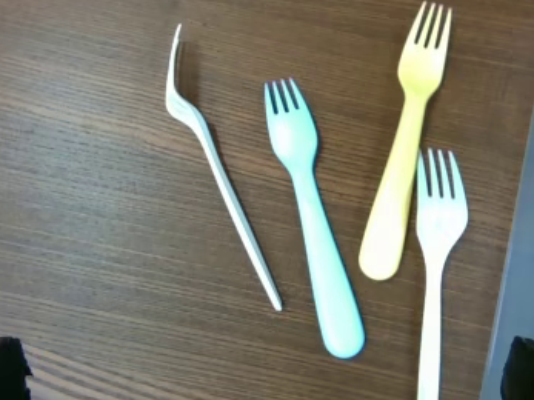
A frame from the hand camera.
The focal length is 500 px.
A guess about which side of the blue fork at (x=288, y=114) the thin white fork at (x=442, y=202) is on turned out incorrect. Which side was guessed, left or right?
(A) left
(B) right
(A) left
With x increasing to the right across the image, is the x-coordinate of the yellow fork at (x=425, y=51) greater than that of the blue fork at (x=288, y=114)?
(A) no
(B) yes
(B) yes
If the left half of the photo were blacked out, could you still see the yellow fork at (x=425, y=51)?
(A) yes
(B) no
(A) yes
If one sentence says the thin white fork at (x=442, y=202) is not left of centre and another says the thin white fork at (x=442, y=202) is not right of centre, which sentence is correct, the second or the first?
(A) the first
(B) the second
(A) the first
